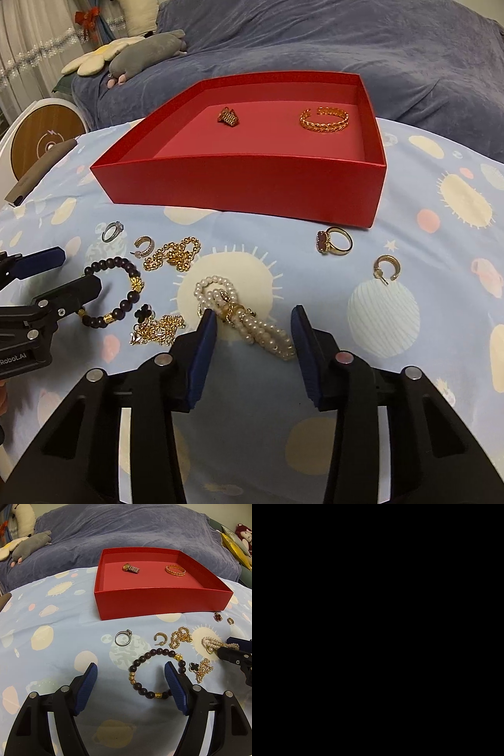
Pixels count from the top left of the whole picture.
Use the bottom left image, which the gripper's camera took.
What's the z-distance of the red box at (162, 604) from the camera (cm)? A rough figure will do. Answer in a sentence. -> Measured from the camera, the red box at (162, 604) is 16 centimeters away.
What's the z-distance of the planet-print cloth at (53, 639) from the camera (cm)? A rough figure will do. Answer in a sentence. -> Measured from the camera, the planet-print cloth at (53, 639) is 15 centimeters away.
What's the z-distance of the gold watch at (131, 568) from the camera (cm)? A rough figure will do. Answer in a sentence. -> Measured from the camera, the gold watch at (131, 568) is 27 centimeters away.
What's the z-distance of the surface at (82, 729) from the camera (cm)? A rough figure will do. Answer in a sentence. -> Measured from the camera, the surface at (82, 729) is 8 centimeters away.
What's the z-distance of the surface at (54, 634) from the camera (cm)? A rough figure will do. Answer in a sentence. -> Measured from the camera, the surface at (54, 634) is 16 centimeters away.
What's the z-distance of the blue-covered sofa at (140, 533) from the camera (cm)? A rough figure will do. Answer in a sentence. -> Measured from the camera, the blue-covered sofa at (140, 533) is 72 centimeters away.
